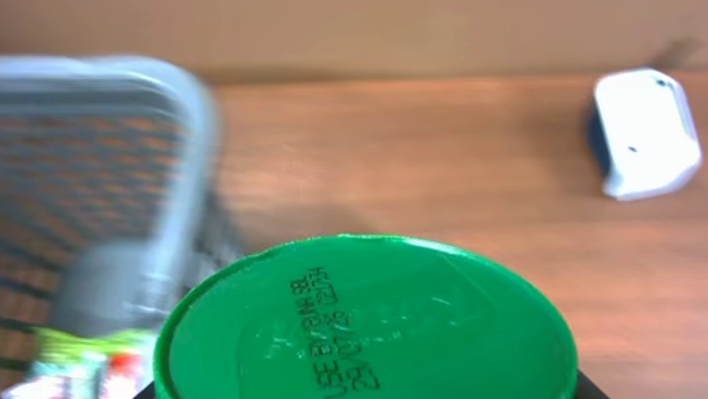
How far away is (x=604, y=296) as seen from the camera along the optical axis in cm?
47.2

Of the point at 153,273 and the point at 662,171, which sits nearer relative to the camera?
the point at 153,273

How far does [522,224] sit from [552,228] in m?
0.035

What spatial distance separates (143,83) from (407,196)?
338 millimetres

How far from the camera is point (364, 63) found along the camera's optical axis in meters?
0.619

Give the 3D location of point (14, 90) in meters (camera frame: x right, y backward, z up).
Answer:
(-0.232, -0.310, 0.075)

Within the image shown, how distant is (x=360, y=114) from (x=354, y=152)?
63 mm

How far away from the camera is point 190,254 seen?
9.84 inches

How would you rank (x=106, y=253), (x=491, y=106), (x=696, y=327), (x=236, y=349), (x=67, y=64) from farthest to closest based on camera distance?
(x=491, y=106)
(x=106, y=253)
(x=696, y=327)
(x=67, y=64)
(x=236, y=349)

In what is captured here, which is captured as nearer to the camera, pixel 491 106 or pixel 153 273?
pixel 153 273

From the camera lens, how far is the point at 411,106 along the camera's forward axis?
61.7cm

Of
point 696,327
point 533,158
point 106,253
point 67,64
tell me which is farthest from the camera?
point 533,158

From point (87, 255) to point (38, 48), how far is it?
312 mm

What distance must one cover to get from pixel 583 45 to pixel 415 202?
0.309 metres

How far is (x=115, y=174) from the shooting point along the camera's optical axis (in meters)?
0.394

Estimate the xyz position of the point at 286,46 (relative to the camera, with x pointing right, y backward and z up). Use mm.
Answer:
(-89, -599, 204)

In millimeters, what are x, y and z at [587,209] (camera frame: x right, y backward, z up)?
(284, -521, -12)

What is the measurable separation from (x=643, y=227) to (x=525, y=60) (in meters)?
0.267

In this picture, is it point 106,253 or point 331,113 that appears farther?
point 331,113

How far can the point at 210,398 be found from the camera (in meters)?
0.060

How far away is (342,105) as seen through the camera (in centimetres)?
63.0

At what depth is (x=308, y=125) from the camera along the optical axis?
62.0 cm

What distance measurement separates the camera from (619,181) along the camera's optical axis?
492mm
